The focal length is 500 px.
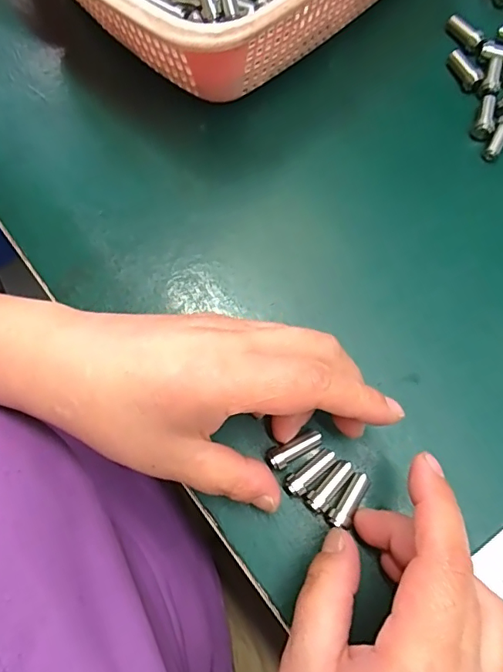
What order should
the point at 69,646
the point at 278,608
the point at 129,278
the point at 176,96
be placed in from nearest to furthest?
the point at 69,646, the point at 278,608, the point at 129,278, the point at 176,96

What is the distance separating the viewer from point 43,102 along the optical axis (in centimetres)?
31.6

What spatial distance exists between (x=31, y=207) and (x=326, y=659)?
268 mm

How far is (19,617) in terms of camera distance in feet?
0.58

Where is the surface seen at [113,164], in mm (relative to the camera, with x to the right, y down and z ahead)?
(-82, -101, 299)

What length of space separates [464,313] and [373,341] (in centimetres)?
5.0

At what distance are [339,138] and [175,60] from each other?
101mm

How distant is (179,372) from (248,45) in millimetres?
179

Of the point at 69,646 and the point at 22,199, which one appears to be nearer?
the point at 69,646

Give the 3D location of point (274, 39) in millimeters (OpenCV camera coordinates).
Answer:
(12, -157, 266)

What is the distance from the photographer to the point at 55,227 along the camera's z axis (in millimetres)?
284

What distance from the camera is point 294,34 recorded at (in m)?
0.28

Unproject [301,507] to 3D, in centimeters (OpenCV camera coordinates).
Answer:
(2.4, 8.1, 23.8)

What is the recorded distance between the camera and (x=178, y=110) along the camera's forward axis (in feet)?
1.01

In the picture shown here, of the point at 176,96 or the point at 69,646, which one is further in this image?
the point at 176,96

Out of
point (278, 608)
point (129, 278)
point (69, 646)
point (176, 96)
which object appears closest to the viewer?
point (69, 646)

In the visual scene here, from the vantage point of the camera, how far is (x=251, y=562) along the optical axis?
23.2cm

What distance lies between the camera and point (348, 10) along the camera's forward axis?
0.980ft

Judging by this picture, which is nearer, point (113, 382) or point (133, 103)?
point (113, 382)

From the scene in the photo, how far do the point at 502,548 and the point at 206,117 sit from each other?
0.928ft

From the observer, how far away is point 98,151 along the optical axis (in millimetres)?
302

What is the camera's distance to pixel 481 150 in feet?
0.96

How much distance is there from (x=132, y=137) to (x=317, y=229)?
127 millimetres
